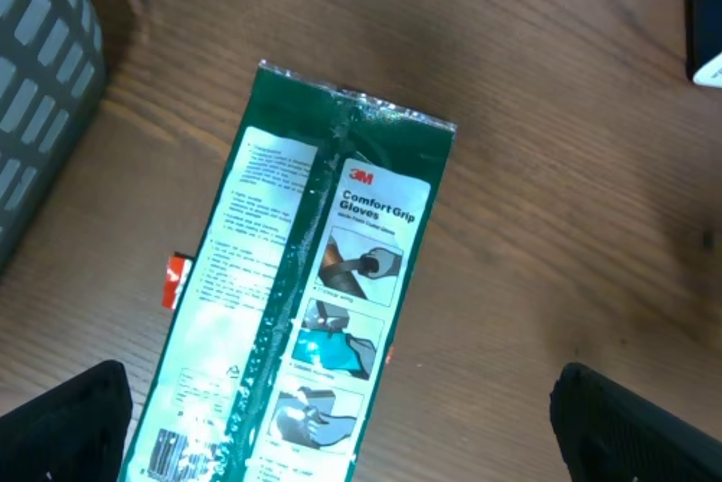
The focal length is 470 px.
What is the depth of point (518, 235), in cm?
34.1
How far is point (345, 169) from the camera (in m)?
0.308
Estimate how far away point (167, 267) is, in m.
0.310
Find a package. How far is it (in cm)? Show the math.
Pixel: (263, 394)
Endpoints: (192, 270), (392, 337)
Span in pixels = sqrt((392 - 192)^2 + (337 - 270)^2) = 211 px
Real span ≈ 13.3 cm
Depth = focal length * real span / span in pixels = 470 * 13.3 / 211 = 29.6 cm
